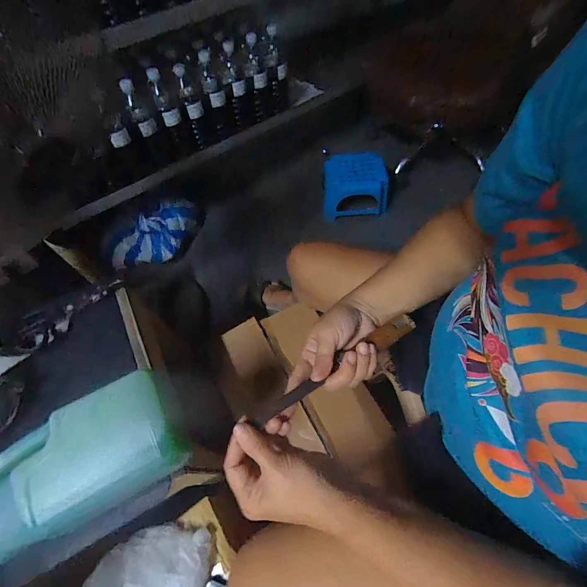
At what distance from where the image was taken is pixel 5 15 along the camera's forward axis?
588mm

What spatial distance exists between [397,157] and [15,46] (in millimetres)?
1182

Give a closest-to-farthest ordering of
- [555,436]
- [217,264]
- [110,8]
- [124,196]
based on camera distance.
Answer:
[555,436] < [110,8] < [124,196] < [217,264]

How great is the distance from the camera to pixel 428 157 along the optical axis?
132.2 cm

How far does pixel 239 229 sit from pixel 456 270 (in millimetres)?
1099

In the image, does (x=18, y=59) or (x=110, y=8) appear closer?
(x=18, y=59)

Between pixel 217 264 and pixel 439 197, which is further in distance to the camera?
pixel 439 197

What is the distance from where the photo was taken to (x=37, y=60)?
0.658 metres

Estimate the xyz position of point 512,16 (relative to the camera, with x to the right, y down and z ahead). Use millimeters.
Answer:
(584, -737, 835)

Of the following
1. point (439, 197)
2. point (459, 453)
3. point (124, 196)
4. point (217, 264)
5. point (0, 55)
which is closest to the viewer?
point (459, 453)

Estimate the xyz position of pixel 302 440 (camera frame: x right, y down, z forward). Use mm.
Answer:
(18, 278, 592)

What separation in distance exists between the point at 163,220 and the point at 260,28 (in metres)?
0.682

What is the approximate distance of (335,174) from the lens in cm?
119.7

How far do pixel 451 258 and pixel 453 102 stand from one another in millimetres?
862

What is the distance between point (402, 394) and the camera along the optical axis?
49.8 centimetres

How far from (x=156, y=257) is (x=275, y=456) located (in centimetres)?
103.2

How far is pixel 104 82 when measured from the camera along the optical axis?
0.767m

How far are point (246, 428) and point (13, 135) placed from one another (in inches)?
35.33

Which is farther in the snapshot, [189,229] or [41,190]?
[189,229]

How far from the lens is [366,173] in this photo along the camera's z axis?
3.944ft

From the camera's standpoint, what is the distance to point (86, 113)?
77.8cm

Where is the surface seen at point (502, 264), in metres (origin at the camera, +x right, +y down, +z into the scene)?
(0.161, -0.022, 0.242)

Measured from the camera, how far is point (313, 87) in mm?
1165
